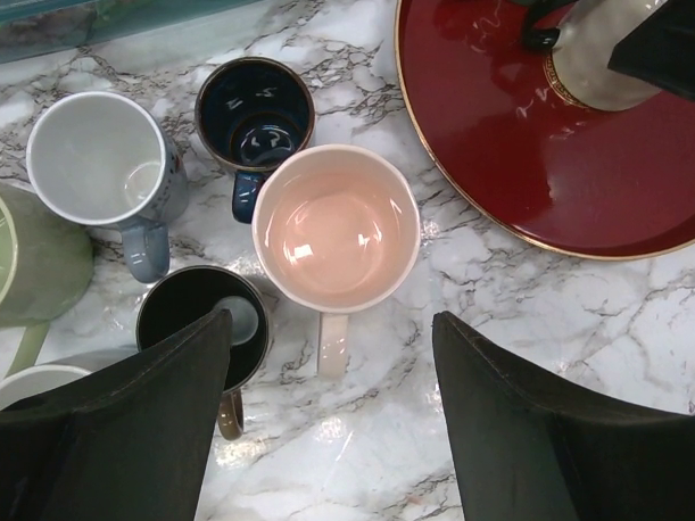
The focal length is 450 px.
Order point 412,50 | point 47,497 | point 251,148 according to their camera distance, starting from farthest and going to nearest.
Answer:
point 412,50
point 251,148
point 47,497

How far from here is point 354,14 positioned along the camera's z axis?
329mm

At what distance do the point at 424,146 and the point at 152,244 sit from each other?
0.594 feet

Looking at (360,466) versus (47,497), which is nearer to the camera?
(47,497)

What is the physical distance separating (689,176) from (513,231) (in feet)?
0.511

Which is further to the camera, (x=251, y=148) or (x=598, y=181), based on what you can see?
(x=598, y=181)

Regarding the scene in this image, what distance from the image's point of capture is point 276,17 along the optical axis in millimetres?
325

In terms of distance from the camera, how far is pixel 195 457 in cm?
11.6

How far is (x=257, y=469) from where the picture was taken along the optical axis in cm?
30.5

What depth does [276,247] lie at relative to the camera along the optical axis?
0.271 m

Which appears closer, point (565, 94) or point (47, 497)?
point (47, 497)

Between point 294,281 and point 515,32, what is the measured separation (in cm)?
24.8

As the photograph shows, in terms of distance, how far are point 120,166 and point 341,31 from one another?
7.25 inches

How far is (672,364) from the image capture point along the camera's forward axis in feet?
1.076

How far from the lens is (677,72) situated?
20.7cm

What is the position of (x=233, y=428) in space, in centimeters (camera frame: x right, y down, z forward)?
(-6.0, 8.9, 23.4)

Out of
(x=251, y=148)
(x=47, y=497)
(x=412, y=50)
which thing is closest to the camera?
(x=47, y=497)

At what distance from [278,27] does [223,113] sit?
10.7 centimetres

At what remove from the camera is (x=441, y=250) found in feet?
1.057

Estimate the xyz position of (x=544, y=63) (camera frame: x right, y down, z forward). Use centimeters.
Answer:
(14.7, -14.7, 33.1)

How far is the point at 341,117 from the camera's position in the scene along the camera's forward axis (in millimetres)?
323

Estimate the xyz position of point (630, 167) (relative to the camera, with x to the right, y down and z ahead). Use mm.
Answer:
(212, -69, 330)

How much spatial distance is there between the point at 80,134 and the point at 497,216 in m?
0.264
